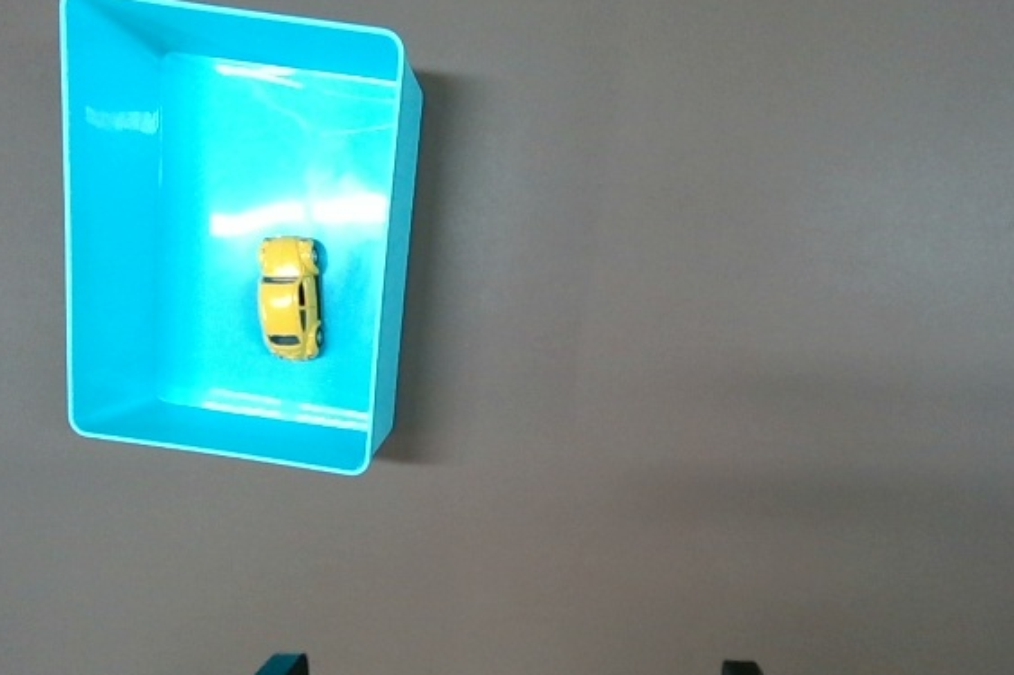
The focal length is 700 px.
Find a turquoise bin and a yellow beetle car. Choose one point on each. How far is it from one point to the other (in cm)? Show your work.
Turquoise bin: pixel (224, 130), depth: about 58.5 cm
Yellow beetle car: pixel (289, 312), depth: about 58.4 cm
Gap in the image plane: about 16.5 cm
Depth gap = 58.5 - 58.4 = 0.1 cm
Distance = sqrt(gap in the image plane^2 + depth gap^2) = sqrt(16.5^2 + 0.1^2) = 16.5 cm
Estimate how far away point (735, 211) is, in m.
0.585
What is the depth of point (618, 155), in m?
0.578
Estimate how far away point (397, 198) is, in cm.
52.9
